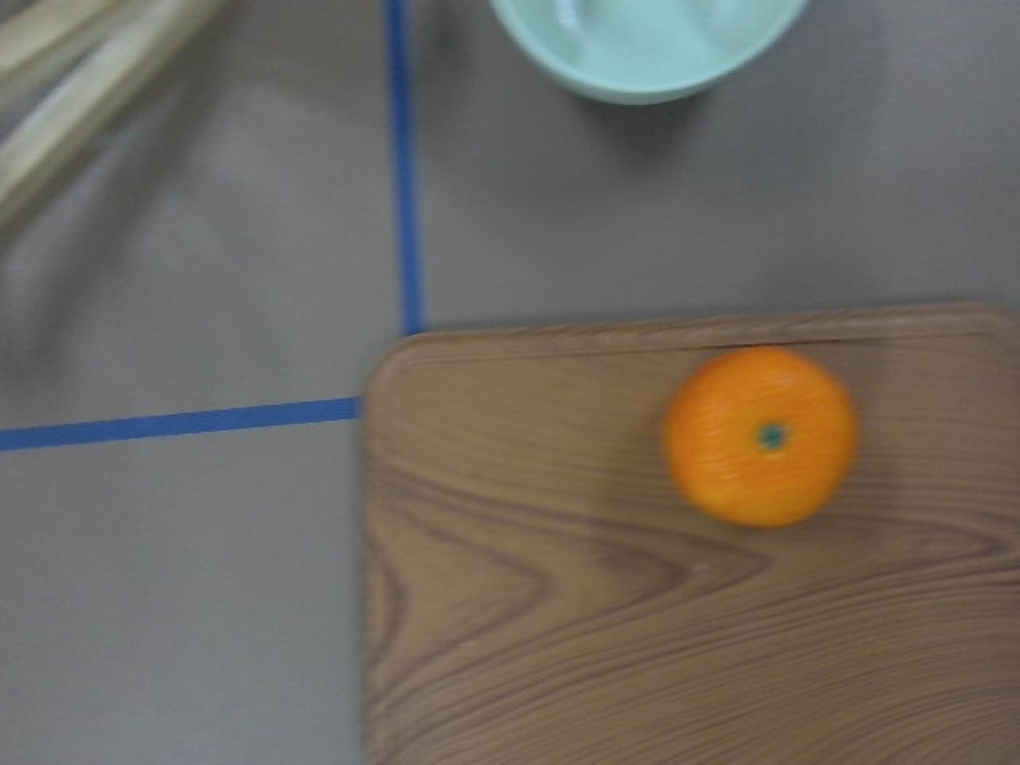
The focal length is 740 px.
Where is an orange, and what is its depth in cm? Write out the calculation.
Location: (762, 423)
Edges: (665, 435), (858, 435)
Size in the image = 858 - 665 = 193 px
True size ≈ 6.8 cm
Distance from the camera = focal length · true size / size in the image = 740 · 6.8 / 193 = 26.1 cm
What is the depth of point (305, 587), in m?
0.280
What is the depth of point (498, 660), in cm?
26.8
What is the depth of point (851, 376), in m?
0.275
